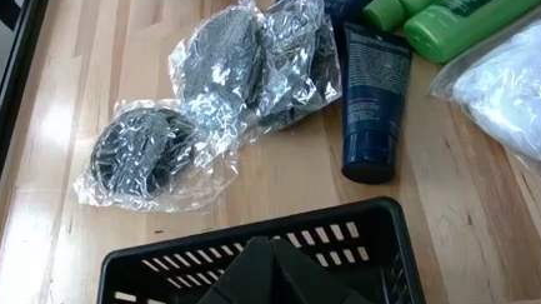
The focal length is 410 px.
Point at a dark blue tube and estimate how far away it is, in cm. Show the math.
Position in the image: (377, 51)
Opposite edges: (344, 102), (404, 104)
Apparent size = √((404 - 344)² + (104 - 102)²) = 60 px
Real size ≈ 3.3 cm
Depth = focal length · real size / apparent size = 410 · 3.3 / 60 = 22.6 cm
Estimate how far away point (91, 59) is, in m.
0.416
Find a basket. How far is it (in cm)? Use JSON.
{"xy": [159, 275], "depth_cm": 23.3}
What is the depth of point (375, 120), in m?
0.212
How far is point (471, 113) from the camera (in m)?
0.207
